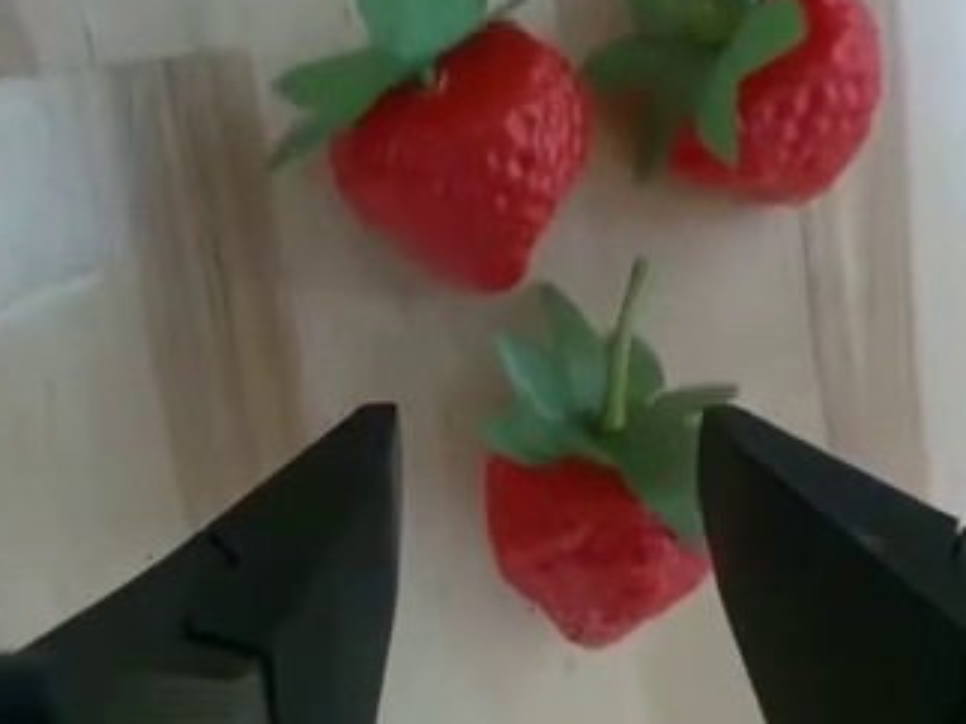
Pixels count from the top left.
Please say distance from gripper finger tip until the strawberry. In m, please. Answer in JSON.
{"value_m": 0.021}

